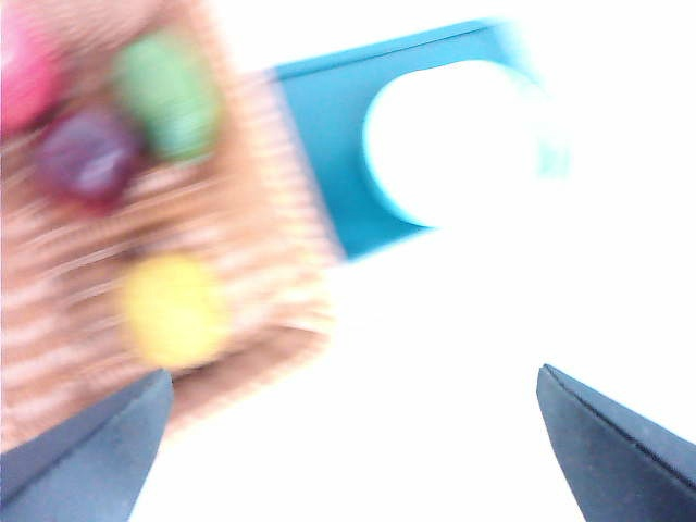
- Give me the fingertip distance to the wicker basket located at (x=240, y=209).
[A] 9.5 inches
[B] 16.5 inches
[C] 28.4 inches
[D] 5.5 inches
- A
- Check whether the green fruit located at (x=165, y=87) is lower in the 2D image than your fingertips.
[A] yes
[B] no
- B
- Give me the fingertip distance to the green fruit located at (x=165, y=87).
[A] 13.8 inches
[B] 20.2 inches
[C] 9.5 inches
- C
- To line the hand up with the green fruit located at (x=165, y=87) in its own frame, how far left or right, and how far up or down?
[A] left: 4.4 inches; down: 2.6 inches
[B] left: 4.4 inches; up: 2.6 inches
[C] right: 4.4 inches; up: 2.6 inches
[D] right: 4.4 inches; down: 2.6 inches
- B
